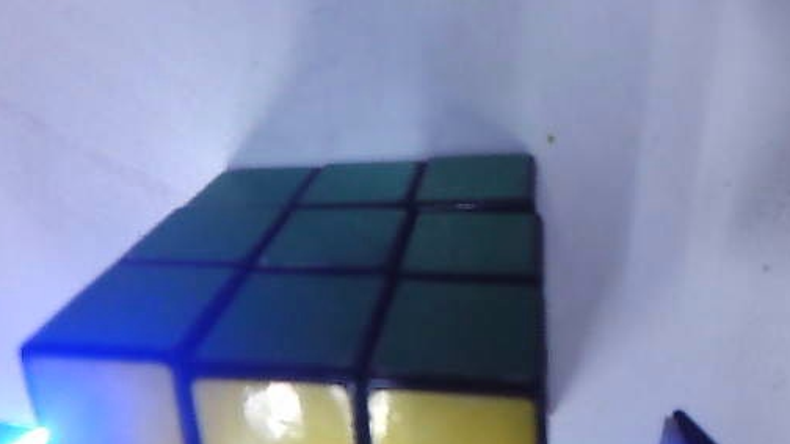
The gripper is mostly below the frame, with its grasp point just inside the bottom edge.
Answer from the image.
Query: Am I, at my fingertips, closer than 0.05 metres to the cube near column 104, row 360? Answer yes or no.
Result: Yes
